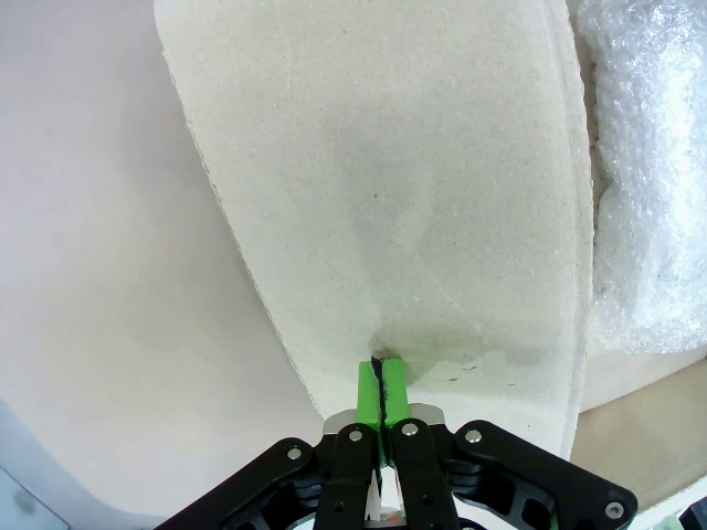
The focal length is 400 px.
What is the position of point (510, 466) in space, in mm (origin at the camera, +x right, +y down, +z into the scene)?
(39, 48, 84)

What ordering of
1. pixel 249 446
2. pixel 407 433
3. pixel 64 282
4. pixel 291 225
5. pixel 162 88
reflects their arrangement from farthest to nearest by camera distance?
pixel 249 446, pixel 64 282, pixel 162 88, pixel 291 225, pixel 407 433

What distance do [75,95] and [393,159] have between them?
18.0 centimetres

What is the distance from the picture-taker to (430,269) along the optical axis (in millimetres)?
120

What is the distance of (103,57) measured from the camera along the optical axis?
0.155 meters

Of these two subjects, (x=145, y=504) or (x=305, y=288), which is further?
(x=145, y=504)

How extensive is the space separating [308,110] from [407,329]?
77 millimetres

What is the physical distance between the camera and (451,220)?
110mm

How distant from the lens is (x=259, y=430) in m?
0.281

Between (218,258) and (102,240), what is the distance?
0.076 m

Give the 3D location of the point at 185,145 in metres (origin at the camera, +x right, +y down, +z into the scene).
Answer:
(-0.082, -0.061, 0.180)

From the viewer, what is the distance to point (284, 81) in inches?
3.95

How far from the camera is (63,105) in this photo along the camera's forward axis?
165 millimetres

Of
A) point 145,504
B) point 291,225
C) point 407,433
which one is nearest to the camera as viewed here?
point 407,433

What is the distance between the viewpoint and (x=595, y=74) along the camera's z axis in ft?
0.503

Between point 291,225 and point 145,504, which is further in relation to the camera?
point 145,504

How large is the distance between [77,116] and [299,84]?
15.3 cm

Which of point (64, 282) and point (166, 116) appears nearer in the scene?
point (166, 116)

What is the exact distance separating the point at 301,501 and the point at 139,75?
19.3cm

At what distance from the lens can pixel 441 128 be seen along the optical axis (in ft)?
0.322

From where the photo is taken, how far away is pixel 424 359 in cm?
13.9

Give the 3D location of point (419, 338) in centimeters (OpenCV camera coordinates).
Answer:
(2.3, 2.4, 13.5)

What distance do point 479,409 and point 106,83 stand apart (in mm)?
231
